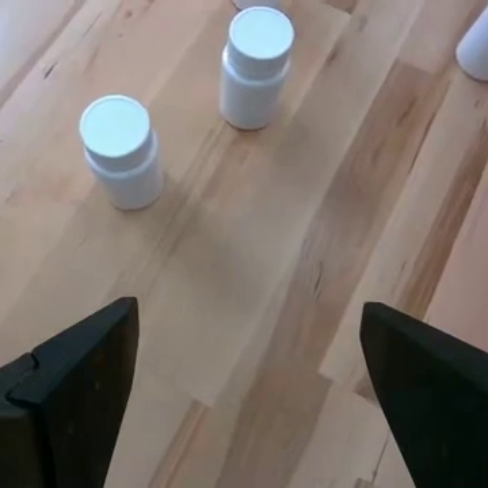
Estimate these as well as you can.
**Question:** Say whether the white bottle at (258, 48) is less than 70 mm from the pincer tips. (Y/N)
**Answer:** N

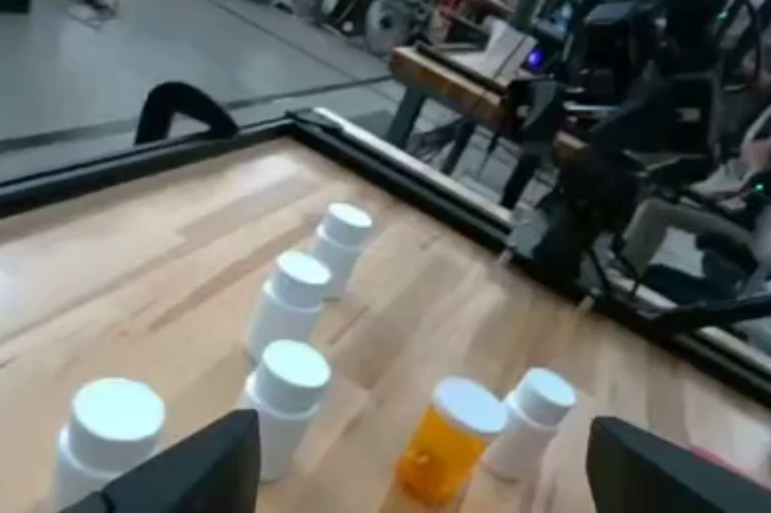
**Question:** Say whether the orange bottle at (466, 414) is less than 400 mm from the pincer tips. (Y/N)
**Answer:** Y

